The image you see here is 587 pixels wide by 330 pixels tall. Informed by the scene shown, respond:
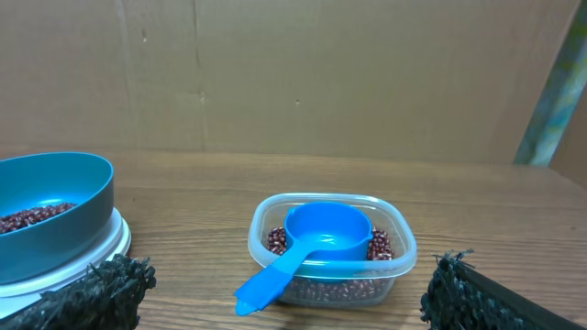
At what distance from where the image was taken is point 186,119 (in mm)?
616

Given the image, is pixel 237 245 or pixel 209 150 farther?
pixel 209 150

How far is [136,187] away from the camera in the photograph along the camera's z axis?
1.623 feet

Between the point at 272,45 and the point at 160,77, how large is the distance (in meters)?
0.23

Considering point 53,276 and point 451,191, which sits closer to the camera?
point 53,276

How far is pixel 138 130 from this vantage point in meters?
0.63

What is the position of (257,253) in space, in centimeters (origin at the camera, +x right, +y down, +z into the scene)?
(-2.9, 7.9, 26.1)

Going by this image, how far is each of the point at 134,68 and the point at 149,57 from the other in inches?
1.58

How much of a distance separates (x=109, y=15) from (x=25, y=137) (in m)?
0.35

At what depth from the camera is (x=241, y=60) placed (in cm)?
56.4

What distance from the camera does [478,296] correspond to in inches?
2.92

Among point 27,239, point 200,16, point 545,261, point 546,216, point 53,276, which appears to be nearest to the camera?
point 27,239

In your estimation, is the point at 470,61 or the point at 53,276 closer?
the point at 53,276

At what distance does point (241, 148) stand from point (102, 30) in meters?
0.34

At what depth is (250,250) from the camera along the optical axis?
0.878ft

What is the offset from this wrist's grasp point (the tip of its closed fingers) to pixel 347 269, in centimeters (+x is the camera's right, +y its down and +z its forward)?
(4.8, 5.4, 15.6)

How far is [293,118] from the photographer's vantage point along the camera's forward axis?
607 millimetres

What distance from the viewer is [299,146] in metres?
0.63

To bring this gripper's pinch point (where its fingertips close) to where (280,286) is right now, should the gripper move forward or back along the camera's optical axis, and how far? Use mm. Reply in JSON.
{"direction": "forward", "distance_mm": 124}

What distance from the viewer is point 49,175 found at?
1.185 ft

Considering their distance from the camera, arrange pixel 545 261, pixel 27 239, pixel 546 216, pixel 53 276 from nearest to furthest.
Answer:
1. pixel 27 239
2. pixel 53 276
3. pixel 545 261
4. pixel 546 216

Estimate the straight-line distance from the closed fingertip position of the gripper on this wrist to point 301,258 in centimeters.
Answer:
16.0

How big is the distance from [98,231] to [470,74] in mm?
635

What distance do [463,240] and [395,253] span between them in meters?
0.16

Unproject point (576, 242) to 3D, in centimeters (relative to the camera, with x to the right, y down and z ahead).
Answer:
(38.3, 10.6, 39.6)

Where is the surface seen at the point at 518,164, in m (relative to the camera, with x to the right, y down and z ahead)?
(0.480, 0.002, 0.621)

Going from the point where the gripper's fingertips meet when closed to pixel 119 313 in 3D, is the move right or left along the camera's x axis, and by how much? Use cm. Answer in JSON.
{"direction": "left", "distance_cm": 4.8}
